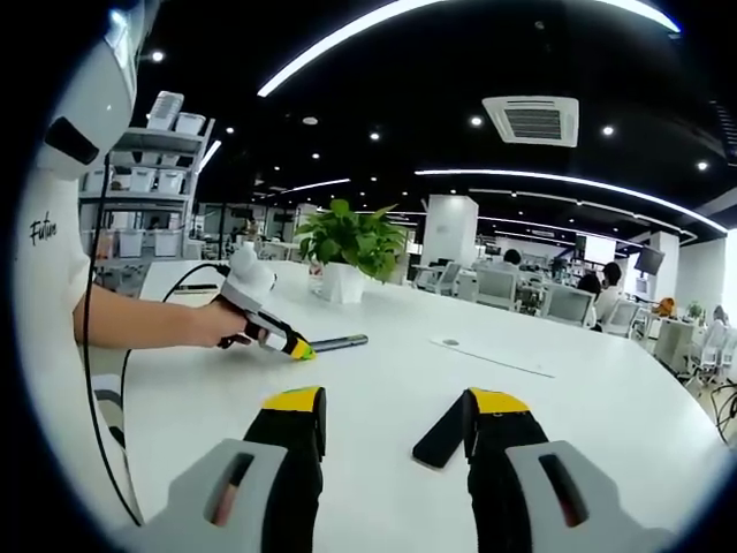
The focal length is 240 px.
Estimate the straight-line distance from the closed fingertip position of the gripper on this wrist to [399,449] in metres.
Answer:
0.14

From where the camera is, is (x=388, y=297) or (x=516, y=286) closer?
(x=388, y=297)

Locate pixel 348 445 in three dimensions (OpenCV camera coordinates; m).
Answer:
(-0.040, 0.163, 0.200)

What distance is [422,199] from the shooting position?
201.92 inches

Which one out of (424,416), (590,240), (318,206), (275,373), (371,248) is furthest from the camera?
(318,206)

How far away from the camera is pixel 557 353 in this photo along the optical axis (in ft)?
1.63

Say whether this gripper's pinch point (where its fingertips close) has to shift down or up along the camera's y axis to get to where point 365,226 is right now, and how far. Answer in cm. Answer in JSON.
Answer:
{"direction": "up", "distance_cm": 22.6}

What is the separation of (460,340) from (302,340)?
0.37m

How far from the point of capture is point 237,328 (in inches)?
11.45

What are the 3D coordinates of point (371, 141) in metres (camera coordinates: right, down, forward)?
(-0.285, -2.308, 3.492)

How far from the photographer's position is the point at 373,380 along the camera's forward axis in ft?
1.11

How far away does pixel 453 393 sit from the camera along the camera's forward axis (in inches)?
12.72

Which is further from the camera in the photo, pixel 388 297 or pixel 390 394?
pixel 388 297

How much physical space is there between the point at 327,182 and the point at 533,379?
5372mm

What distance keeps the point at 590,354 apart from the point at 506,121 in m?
2.44

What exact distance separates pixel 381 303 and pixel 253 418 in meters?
0.66

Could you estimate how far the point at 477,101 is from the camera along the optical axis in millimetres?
2035

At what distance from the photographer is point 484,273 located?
2579 millimetres

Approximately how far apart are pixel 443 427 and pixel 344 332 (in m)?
0.33

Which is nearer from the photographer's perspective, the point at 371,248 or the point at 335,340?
the point at 335,340

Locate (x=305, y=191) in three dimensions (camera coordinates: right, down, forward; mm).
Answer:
(-1896, -2059, 5042)

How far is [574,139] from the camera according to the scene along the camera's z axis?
5.591 feet

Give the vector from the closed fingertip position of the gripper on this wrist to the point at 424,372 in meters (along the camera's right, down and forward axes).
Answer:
(0.048, 0.095, 0.253)

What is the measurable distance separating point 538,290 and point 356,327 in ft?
9.43

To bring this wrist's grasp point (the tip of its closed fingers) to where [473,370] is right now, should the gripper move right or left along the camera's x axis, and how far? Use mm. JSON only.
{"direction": "right", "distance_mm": 143}

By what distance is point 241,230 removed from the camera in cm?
484.9

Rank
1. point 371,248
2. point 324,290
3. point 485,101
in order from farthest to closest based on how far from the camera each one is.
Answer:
point 485,101 → point 324,290 → point 371,248
